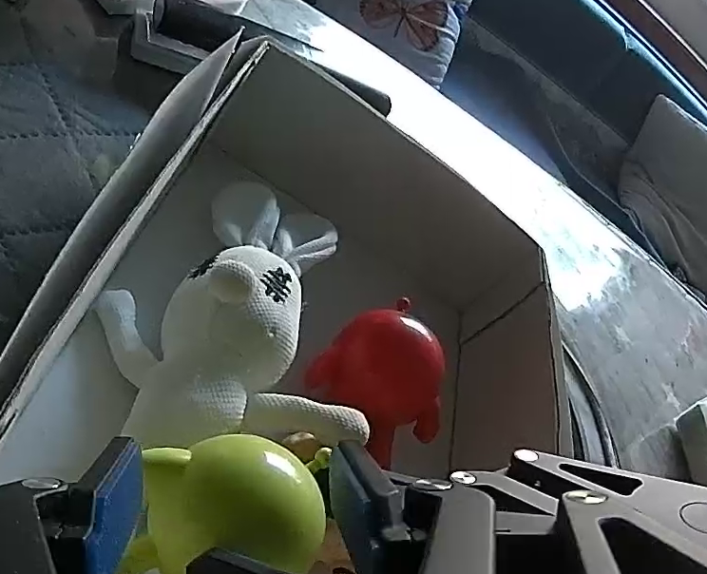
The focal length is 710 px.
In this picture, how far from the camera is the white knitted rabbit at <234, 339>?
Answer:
Maybe 23.2 centimeters.
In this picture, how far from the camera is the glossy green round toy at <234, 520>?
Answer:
Maybe 15.1 centimeters.
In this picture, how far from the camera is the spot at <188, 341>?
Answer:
Maybe 23.1 centimeters.
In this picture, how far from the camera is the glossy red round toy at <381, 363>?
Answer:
Maybe 27.6 centimeters.
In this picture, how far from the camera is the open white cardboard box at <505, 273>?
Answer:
Maybe 38.2 centimeters.
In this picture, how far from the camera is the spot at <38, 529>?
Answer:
Maybe 8.2 centimeters.
